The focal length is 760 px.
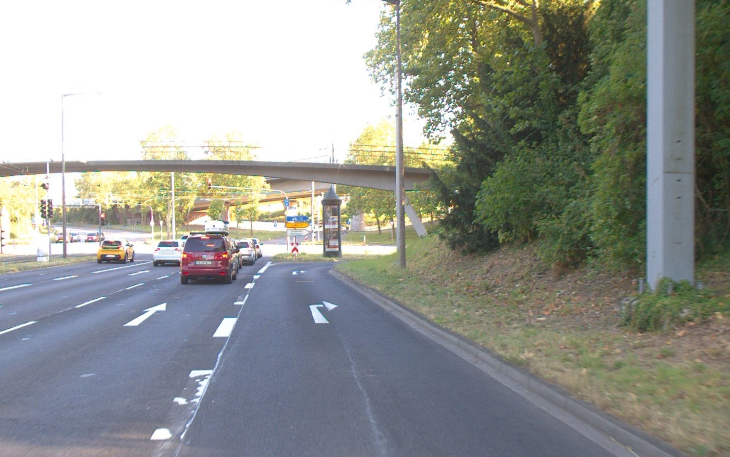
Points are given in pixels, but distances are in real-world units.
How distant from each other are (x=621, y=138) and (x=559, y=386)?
279 inches

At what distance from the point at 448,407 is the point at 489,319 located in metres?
5.64

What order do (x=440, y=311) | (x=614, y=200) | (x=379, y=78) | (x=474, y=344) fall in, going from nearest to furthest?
(x=474, y=344)
(x=614, y=200)
(x=440, y=311)
(x=379, y=78)

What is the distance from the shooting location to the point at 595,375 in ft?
23.9

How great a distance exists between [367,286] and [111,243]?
2830cm

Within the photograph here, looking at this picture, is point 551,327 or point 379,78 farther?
point 379,78

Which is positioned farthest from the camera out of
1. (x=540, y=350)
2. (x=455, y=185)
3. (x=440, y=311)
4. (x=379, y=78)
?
(x=379, y=78)

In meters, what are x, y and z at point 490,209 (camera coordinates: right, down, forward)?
(3.30, -0.48, 20.06)

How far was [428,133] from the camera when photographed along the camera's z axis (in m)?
32.7

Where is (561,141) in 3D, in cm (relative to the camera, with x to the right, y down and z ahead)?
(485, -206, 1896)

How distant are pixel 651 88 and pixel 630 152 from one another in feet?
8.11

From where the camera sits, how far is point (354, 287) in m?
23.5

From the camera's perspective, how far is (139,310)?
16634 millimetres

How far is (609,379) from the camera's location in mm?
7138

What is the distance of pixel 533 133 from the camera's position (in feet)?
74.6

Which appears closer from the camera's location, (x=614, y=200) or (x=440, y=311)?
(x=614, y=200)

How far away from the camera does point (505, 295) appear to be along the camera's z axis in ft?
51.8

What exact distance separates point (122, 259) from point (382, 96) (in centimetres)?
1849

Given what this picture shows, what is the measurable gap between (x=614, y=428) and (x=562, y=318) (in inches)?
237

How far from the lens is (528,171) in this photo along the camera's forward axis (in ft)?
66.9

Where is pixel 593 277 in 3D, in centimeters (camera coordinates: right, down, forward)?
(377, 77, 1261)

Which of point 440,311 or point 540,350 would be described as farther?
point 440,311

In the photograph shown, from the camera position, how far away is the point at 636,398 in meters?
6.18
